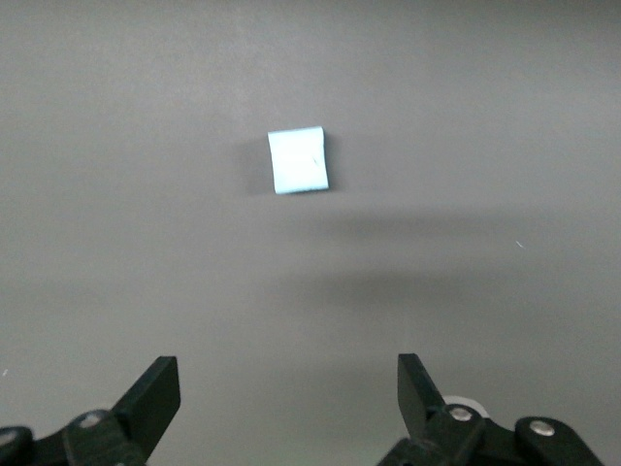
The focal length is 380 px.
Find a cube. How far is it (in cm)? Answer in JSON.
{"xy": [299, 160], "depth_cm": 40.2}
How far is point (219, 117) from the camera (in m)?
0.440
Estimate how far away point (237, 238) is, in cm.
47.8
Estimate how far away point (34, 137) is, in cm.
44.7
